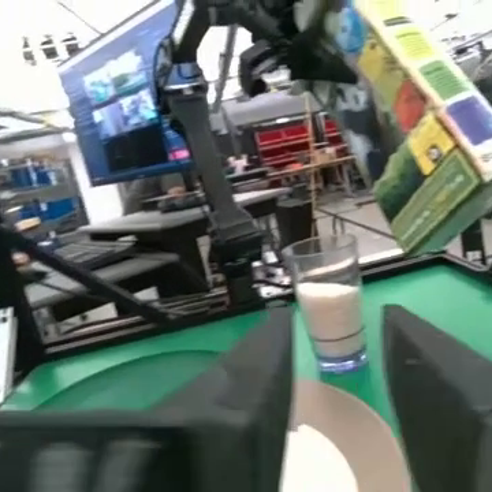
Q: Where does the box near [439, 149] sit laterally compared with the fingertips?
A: 118 mm right
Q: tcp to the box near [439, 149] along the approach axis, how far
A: 317 mm
